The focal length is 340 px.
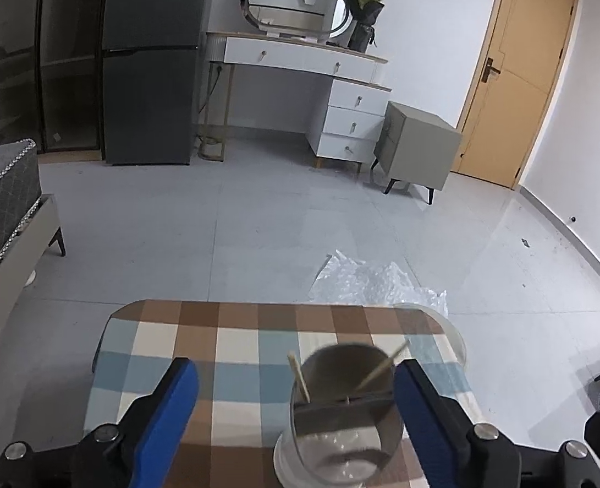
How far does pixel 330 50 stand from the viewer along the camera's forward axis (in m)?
1.537

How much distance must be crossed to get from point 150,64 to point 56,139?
75.6 centimetres

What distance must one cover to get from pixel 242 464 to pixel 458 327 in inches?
39.97

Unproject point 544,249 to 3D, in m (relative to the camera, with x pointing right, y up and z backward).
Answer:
(1.689, 0.014, -1.906)

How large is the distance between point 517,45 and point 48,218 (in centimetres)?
317.1

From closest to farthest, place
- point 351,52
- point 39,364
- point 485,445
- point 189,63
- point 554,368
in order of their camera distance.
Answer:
1. point 485,445
2. point 39,364
3. point 554,368
4. point 189,63
5. point 351,52

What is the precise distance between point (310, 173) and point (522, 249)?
1395mm

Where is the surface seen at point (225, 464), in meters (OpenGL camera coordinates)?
(-0.089, -0.258, -0.334)

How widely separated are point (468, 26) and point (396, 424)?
2.640 meters

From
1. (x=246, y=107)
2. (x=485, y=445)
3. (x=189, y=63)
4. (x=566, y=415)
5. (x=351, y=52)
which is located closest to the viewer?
(x=485, y=445)

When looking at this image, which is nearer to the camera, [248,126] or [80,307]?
[80,307]

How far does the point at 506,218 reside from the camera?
2131 millimetres

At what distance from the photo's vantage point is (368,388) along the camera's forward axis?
30.5cm

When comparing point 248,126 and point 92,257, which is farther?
point 248,126

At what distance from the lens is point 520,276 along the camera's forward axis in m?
1.527

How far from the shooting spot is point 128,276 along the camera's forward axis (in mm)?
1027

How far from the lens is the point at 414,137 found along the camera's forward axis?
169.0 centimetres

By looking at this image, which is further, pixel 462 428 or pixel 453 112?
pixel 453 112

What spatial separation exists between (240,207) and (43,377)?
41.78 inches

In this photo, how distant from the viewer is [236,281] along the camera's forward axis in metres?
1.107

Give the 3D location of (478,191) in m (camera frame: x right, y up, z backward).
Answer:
(1.420, 0.451, -2.438)

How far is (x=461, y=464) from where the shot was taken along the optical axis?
0.062m

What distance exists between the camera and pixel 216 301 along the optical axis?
102.1 centimetres
